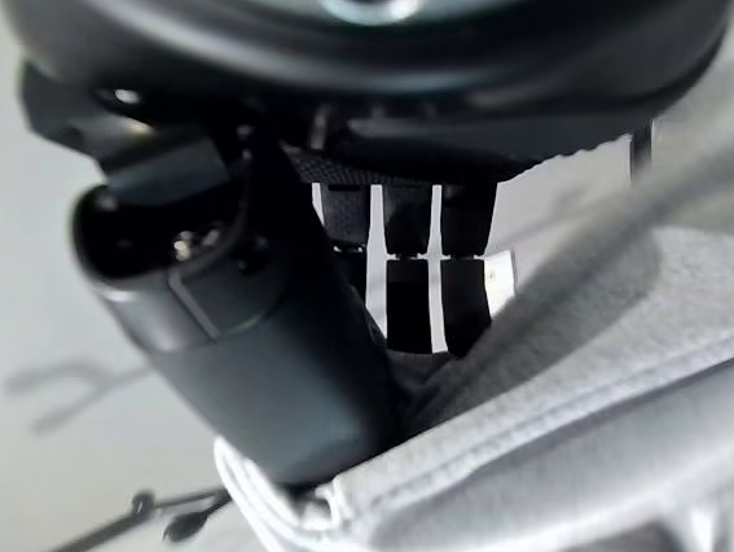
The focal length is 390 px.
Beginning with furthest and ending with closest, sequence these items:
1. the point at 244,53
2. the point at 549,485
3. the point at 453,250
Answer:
the point at 453,250
the point at 549,485
the point at 244,53

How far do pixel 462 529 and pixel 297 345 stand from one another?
5.5 cm

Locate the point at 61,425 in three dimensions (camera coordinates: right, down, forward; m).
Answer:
(-0.505, 0.248, 0.645)

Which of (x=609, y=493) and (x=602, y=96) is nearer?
(x=602, y=96)

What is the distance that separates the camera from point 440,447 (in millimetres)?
79

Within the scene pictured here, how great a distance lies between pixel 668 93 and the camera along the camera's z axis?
6.5 centimetres

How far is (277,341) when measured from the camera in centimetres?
6.3

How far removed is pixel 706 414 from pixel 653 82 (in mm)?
73

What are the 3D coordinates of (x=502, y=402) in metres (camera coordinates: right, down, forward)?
(0.029, 0.027, 0.082)

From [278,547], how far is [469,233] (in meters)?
0.093

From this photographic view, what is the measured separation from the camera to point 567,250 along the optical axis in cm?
10.5

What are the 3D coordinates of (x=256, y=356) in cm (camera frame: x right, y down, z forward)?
(-1.8, 1.3, 6.3)

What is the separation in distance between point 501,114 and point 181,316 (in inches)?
2.22

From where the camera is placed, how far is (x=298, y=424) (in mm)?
72

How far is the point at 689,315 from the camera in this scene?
8.7 centimetres

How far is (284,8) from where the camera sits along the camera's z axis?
4.6 centimetres

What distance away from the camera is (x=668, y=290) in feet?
0.300

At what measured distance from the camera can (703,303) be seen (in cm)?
8.8

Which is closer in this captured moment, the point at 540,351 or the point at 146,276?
the point at 146,276

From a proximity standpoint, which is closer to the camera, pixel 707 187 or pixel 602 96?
pixel 602 96

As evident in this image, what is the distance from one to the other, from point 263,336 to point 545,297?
0.236ft

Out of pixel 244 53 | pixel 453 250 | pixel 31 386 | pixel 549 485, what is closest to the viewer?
pixel 244 53
